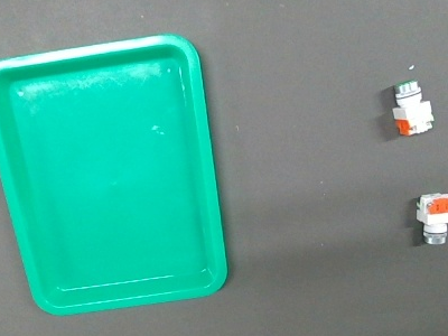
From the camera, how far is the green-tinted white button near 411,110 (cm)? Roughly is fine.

52 cm

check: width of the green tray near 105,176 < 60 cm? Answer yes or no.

yes

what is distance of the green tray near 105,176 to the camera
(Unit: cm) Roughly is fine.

57 cm

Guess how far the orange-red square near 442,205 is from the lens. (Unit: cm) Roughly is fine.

55 cm

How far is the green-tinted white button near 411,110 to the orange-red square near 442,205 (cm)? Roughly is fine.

13 cm

